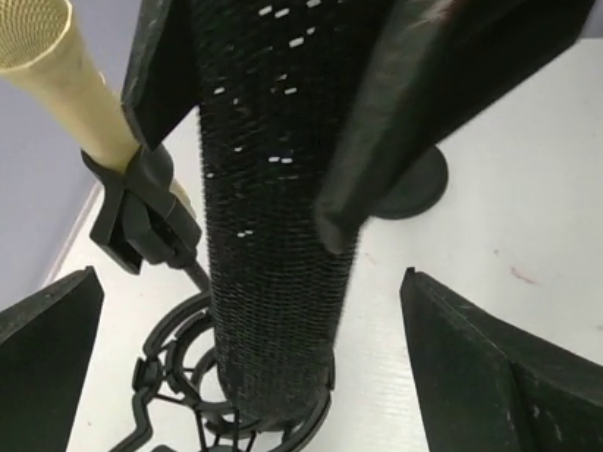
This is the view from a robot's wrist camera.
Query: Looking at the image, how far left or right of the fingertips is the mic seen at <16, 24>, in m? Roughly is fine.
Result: It comes to 0.10 m to the left.
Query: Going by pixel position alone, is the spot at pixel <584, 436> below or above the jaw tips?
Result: In the photo, the spot at pixel <584, 436> is below the jaw tips.
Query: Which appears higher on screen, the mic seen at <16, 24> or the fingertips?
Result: In the photo, the mic seen at <16, 24> appears higher than the fingertips.
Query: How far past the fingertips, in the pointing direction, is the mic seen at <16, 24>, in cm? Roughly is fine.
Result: I'd say 14 cm.
